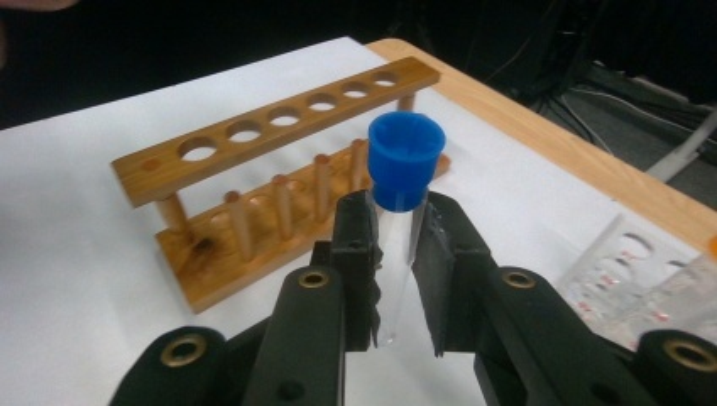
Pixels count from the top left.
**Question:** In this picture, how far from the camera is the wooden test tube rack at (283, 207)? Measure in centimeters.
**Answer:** Depth: 23.4 centimeters.

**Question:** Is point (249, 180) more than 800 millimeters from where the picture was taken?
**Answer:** No

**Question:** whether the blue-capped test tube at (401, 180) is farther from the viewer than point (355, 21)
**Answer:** No

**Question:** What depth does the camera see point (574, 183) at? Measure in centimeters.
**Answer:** Looks like 34.1 centimeters.

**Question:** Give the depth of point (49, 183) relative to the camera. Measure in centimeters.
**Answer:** 30.7 centimeters, roughly.

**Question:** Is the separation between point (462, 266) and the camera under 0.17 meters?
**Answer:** Yes

